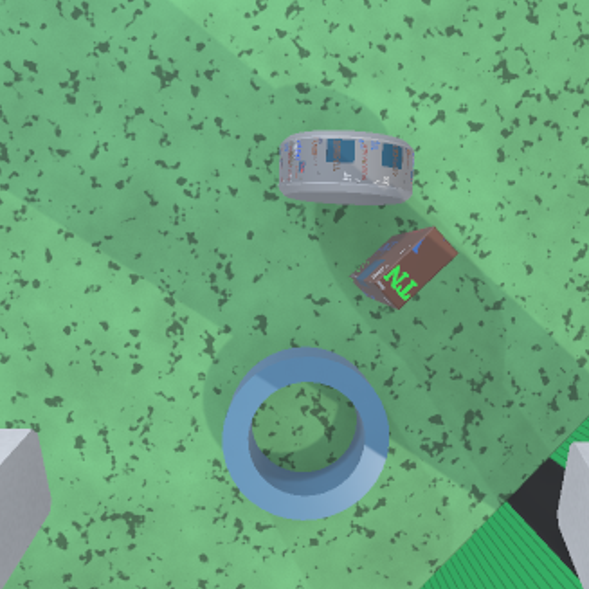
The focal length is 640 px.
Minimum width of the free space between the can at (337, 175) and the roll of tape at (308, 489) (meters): 0.102
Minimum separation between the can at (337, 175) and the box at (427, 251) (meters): 0.020
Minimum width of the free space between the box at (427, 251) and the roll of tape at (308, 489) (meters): 0.047
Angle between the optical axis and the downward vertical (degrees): 3
